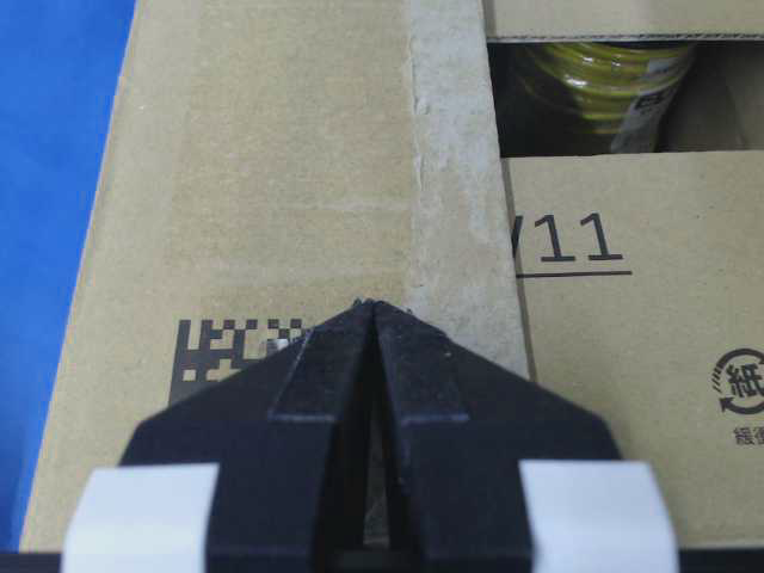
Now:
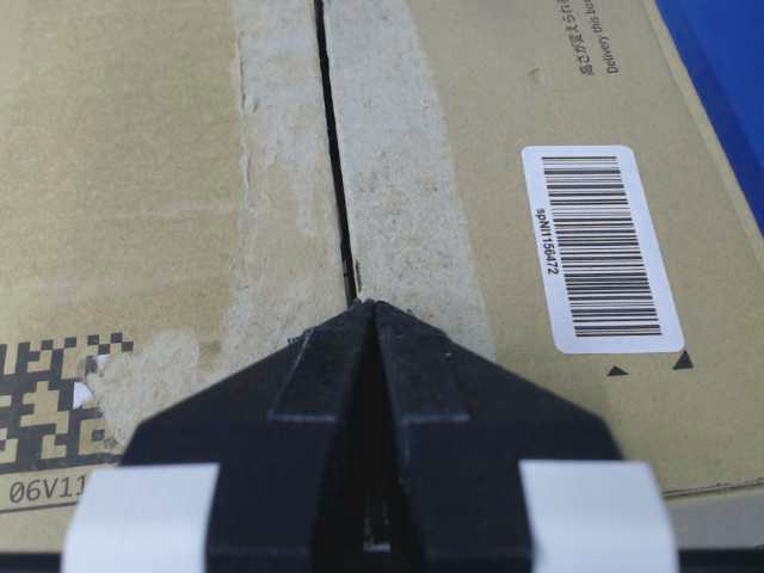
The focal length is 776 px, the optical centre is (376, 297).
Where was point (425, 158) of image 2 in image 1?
[597, 172]
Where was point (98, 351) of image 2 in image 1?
[278, 335]
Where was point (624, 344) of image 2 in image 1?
out of view
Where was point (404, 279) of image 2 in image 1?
[578, 291]
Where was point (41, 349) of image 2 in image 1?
[223, 328]
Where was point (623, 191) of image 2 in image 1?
out of view
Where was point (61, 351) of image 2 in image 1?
[243, 332]
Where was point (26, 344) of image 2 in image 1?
[209, 322]
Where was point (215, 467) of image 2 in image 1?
on the gripper
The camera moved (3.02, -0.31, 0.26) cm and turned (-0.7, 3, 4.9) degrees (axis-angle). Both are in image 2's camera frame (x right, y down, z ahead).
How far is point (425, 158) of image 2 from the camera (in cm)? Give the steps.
Same point in image 1: (597, 172)
Lens distortion: small
Without the rotation = (597, 172) rotated by (0.7, -3, -4.9) degrees = (542, 147)
Disparity in x = 542 - 425 = 117 px
Pixels from centre = 542 - 376 = 166 px
Depth = (focal length · move right - pixels from centre · move ahead) / disparity = (776 · 3.02 - 166 · 0.26) / 117 = (2343.52 - 43.16) / 117 = 2300.36 / 117 = 19.7 cm
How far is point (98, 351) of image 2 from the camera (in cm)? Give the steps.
Same point in image 1: (278, 335)
Lens distortion: small
Without the rotation = (278, 335) rotated by (0.7, -3, -4.9) degrees = (240, 336)
Disparity in x = 240 - 98 = 142 px
Pixels from centre = 240 - 376 = -136 px
Depth = (focal length · move right - pixels from centre · move ahead) / disparity = (776 · 3.02 - (-136) · 0.26) / 142 = (2343.52 - (-35.36)) / 142 = 2378.88 / 142 = 16.8 cm
